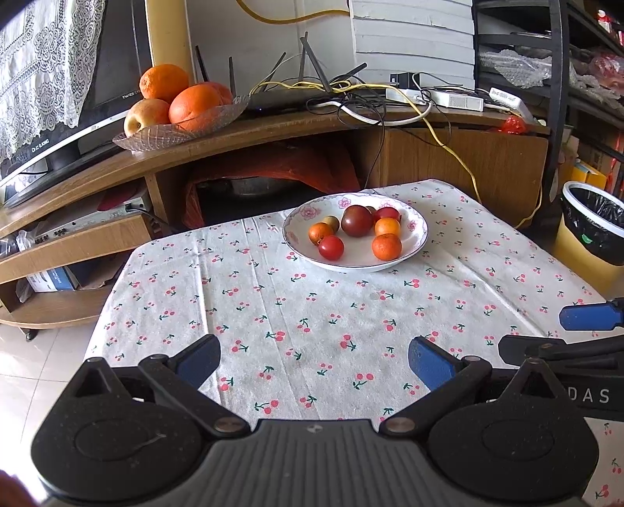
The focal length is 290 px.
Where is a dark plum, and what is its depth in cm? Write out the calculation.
Pixel: (356, 220)
Edges: (341, 218), (373, 224)
Size in the image = sqrt((373 - 341)^2 + (224 - 218)^2) = 33 px
Physical size: about 4.1 cm
Distance = focal length * physical size / size in the image = 290 * 4.1 / 33 = 36.0 cm
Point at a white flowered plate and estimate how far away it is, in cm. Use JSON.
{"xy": [417, 237], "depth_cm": 33.3}
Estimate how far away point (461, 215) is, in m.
0.405
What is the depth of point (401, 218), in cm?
38.2
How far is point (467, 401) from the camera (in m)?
0.070
